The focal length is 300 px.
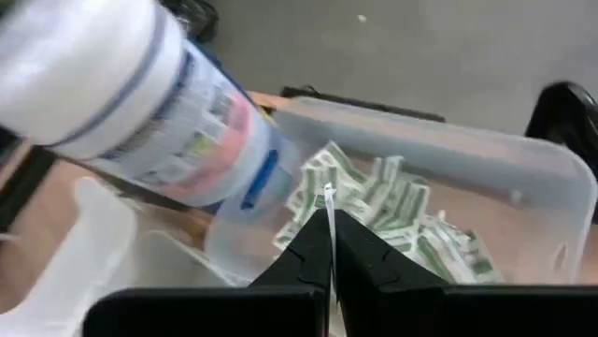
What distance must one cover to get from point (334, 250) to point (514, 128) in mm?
1214

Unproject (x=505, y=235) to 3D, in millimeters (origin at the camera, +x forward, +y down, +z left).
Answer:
(204, 46, -137)

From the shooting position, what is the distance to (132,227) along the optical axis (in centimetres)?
25.1

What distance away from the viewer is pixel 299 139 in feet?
0.853

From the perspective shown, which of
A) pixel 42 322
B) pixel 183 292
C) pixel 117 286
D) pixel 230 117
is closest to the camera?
pixel 183 292

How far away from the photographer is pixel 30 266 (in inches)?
17.21

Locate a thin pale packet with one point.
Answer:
(327, 197)

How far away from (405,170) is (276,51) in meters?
1.671

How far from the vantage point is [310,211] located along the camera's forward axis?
0.802 ft

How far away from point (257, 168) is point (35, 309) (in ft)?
1.007

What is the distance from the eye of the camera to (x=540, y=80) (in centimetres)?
107.5

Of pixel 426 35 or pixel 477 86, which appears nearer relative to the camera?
pixel 477 86

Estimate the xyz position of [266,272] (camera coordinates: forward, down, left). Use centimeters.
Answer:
(6.3, 2.2, 0.8)

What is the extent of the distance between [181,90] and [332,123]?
0.386ft

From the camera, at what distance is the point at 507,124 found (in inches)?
41.78

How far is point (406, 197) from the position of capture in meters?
0.196

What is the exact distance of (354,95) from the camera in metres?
1.385

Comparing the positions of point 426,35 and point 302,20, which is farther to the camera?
point 302,20
